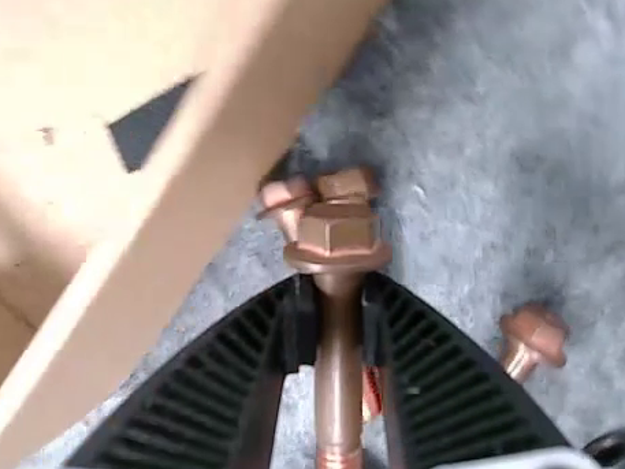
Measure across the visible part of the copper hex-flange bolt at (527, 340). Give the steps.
True span ≈ 1.9 cm
Edge pixels: (502, 350), (566, 326)
Apparent span = √((566 − 502)² + (350 − 326)²) = 68 px
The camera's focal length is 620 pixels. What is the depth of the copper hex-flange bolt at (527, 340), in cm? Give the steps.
Distance = focal length × true span ÷ apparent span = 620 × 1.9 ÷ 68 = 17.3 cm
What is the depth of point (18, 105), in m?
0.207
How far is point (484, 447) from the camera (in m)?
0.084
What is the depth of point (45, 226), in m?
0.208
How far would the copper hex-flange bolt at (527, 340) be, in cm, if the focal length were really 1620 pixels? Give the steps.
Distance = focal length × true span ÷ apparent span = 1620 × 1.9 ÷ 68 = 45.3 cm
